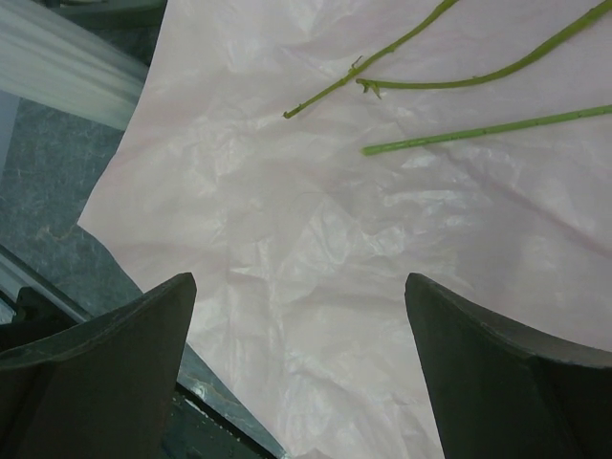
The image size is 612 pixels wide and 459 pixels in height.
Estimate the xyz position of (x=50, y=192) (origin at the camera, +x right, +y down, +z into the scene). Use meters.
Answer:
(-0.348, -0.052, 0.506)

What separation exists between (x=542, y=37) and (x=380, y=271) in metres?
0.194

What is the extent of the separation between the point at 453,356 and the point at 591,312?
18.1 centimetres

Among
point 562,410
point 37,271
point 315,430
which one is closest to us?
point 562,410

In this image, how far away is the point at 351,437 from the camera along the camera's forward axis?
287mm

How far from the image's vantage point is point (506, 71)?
0.254 meters

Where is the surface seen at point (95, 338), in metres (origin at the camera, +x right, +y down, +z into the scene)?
(-0.047, 0.024, 0.083)

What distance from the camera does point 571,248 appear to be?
0.232 meters

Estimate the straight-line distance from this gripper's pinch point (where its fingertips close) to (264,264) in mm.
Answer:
193

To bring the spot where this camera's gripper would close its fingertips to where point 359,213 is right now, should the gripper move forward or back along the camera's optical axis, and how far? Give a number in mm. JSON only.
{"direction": "forward", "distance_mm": 152}

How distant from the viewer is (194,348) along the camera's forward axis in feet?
1.133

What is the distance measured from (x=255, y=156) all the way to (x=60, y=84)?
18.9 centimetres

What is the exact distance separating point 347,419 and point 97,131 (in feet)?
1.436

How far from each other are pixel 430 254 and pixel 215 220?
0.201 m

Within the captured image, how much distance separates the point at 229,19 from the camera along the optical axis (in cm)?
33.0

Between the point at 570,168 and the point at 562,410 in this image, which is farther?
the point at 570,168

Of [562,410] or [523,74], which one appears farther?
[523,74]

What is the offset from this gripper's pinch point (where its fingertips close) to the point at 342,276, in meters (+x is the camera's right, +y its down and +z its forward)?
(0.033, 0.017, 0.155)

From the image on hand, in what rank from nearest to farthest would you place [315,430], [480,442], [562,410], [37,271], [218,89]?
[562,410], [480,442], [315,430], [218,89], [37,271]

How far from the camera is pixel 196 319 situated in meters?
0.351

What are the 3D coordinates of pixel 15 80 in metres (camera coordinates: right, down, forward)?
(-0.246, -0.127, 0.314)

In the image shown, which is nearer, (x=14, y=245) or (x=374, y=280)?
(x=374, y=280)

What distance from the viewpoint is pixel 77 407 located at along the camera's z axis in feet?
0.237

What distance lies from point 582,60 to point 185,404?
43.5 centimetres

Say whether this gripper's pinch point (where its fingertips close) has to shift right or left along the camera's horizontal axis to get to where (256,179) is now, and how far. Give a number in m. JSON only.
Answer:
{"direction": "left", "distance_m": 0.042}

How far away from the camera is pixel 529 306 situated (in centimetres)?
23.9

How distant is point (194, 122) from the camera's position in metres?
0.363
